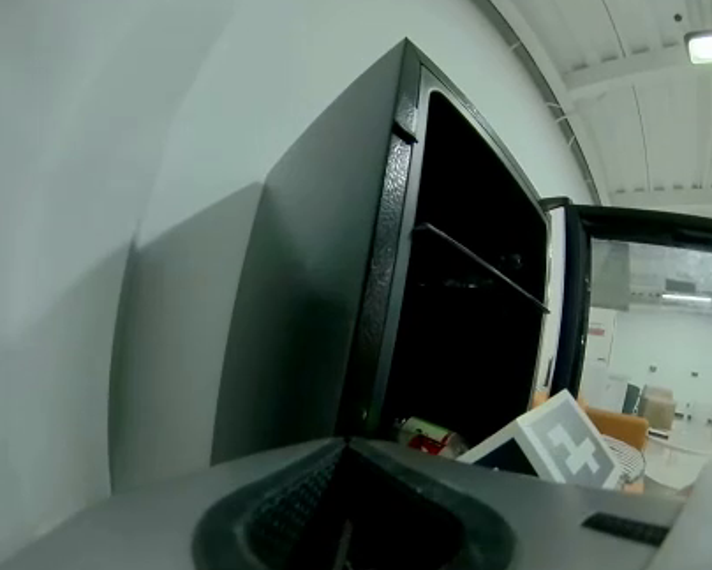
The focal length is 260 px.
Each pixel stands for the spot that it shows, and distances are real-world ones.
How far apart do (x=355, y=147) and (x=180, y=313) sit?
1.225 ft

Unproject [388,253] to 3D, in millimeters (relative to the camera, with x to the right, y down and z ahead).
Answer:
(20, -20, 166)

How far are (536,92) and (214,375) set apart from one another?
97.37 inches

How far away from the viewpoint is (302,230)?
0.246 metres

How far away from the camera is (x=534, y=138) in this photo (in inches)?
53.68

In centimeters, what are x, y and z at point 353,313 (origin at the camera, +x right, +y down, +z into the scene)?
(-0.1, 1.6, 15.4)

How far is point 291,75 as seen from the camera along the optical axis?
49.9 centimetres

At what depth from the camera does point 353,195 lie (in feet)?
0.612

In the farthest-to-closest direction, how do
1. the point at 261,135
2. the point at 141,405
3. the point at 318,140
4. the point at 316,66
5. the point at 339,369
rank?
the point at 316,66, the point at 261,135, the point at 141,405, the point at 318,140, the point at 339,369

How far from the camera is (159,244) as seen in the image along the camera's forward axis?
0.368 meters

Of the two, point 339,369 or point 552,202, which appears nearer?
point 339,369

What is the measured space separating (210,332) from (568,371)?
1.851ft

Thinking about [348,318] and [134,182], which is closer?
[348,318]

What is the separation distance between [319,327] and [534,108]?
212.7cm

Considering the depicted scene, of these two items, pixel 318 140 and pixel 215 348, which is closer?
pixel 318 140

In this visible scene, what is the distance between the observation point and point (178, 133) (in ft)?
1.230

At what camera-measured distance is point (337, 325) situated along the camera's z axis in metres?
0.164

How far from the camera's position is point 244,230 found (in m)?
0.452

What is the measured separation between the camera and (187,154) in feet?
1.278

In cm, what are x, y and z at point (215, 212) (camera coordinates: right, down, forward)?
(-24.0, -12.9, 42.3)

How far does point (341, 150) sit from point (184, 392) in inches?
17.24

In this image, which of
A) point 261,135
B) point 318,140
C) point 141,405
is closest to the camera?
point 318,140

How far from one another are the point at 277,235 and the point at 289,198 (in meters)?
0.046
